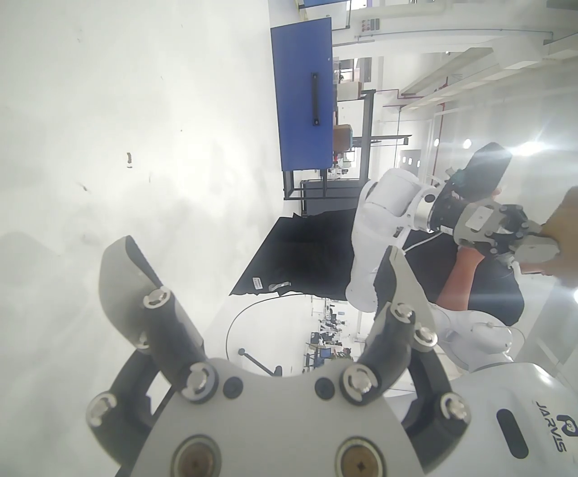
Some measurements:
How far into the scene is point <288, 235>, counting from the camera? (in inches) 36.3 in.
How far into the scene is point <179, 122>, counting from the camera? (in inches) 8.6 in.
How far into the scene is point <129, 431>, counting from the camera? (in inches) 2.3 in.
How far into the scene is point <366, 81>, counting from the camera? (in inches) 226.6 in.
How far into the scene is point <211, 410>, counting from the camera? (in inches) 2.1 in.
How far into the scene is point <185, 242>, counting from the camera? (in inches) 9.0 in.
